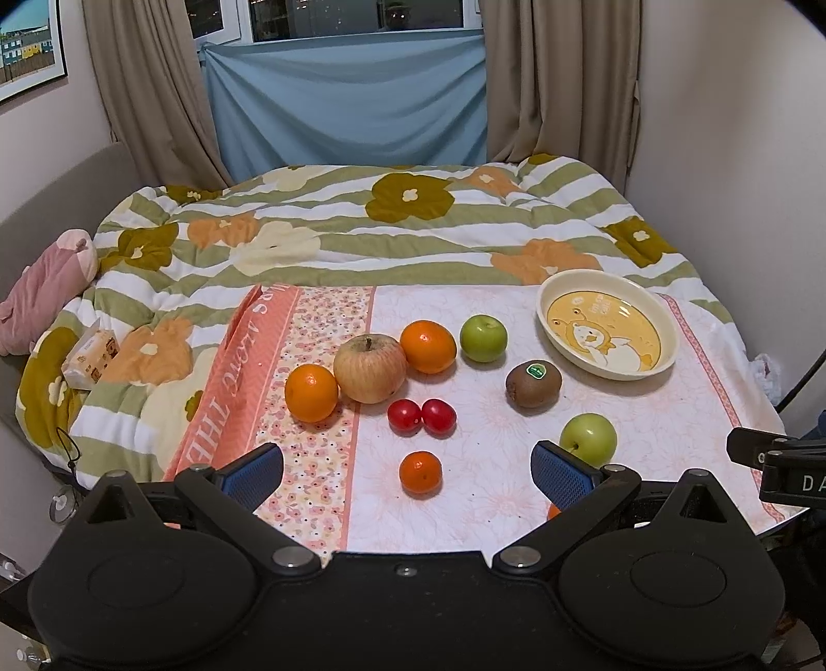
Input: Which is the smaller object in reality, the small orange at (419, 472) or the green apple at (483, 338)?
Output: small orange
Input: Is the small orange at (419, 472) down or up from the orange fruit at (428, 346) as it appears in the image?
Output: down
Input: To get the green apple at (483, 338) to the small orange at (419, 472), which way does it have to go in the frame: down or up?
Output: down
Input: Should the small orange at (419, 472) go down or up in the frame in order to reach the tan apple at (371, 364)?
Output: up
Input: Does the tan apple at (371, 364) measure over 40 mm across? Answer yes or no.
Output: yes
